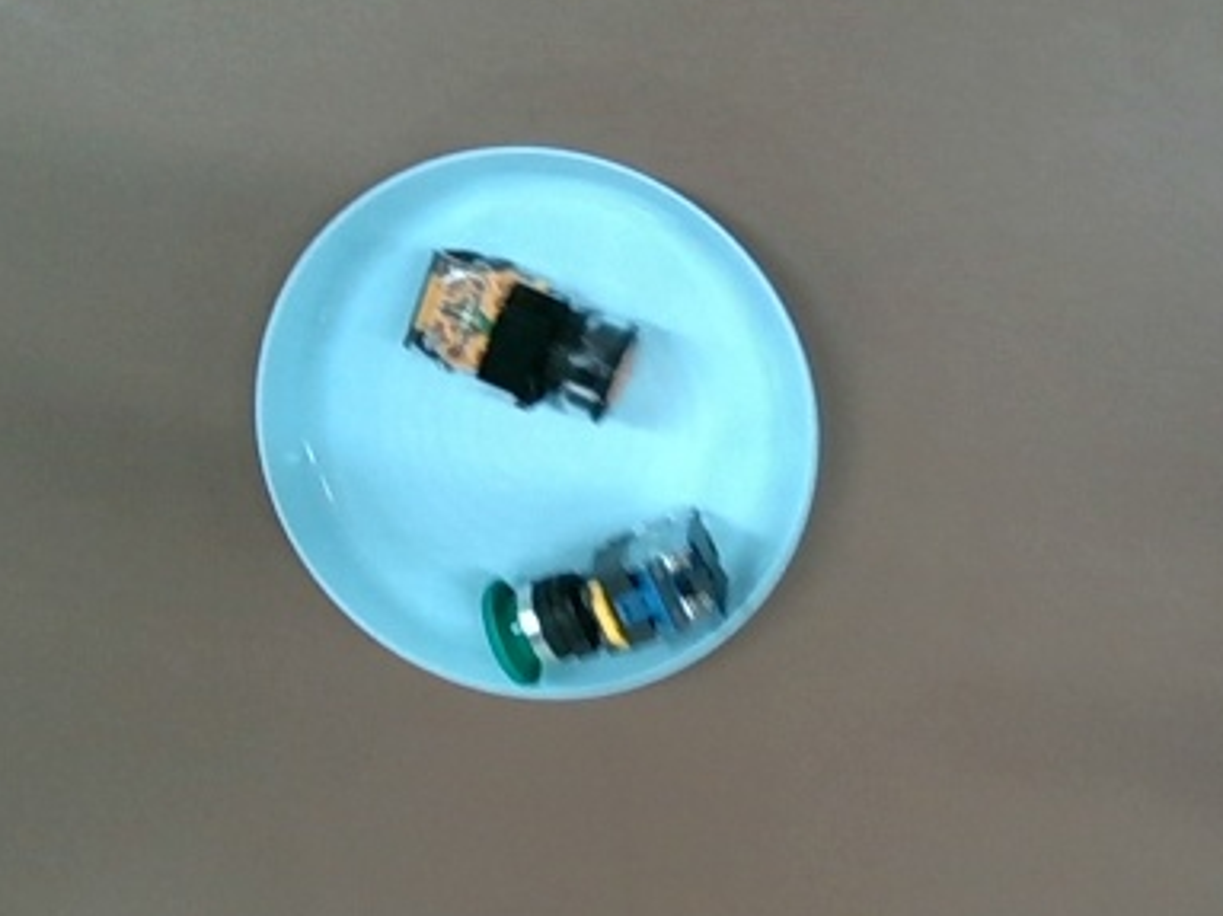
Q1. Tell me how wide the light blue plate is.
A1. 18.6cm

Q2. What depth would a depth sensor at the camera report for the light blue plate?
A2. 43.0cm

